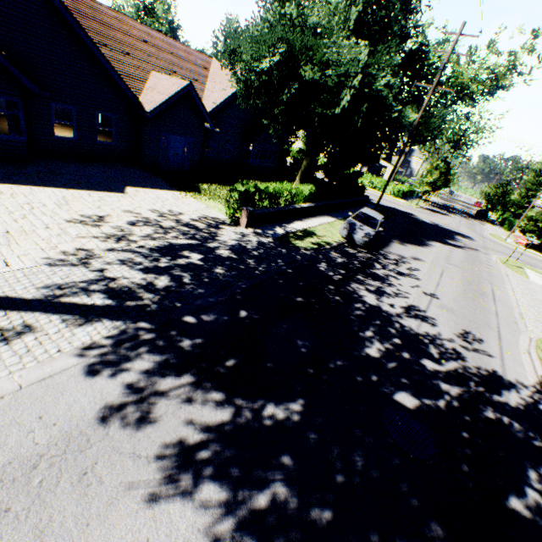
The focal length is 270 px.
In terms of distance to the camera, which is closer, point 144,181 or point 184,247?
point 184,247

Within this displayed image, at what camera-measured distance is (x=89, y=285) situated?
6.70 m

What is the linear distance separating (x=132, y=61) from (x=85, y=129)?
227 inches

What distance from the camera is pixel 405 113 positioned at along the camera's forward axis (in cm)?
1809

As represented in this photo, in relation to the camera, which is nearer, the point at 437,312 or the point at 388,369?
the point at 388,369

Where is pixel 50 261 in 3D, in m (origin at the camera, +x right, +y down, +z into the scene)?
(-5.84, -0.26, 7.17)

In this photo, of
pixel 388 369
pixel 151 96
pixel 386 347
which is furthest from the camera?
pixel 151 96

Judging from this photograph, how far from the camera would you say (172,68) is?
1914 centimetres

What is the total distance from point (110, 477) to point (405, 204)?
41195 mm

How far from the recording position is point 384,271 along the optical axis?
13.4 meters

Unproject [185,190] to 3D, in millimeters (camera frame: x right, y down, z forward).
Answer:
(-4914, -4575, 15492)

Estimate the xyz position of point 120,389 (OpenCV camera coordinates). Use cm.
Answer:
(-265, 209, 479)

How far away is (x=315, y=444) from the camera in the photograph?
493 cm

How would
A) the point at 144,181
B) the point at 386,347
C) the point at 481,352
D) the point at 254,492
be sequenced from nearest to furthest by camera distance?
the point at 254,492, the point at 386,347, the point at 481,352, the point at 144,181

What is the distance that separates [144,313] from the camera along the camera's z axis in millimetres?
6457

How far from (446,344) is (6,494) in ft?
35.8

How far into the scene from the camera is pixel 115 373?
5.01 m

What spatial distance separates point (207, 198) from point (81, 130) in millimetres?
7442

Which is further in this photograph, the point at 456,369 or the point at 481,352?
the point at 481,352

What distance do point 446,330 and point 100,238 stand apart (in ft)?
41.1

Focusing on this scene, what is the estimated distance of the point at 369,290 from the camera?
437 inches

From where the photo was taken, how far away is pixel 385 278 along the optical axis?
41.7 ft

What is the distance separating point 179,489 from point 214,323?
3.50 m
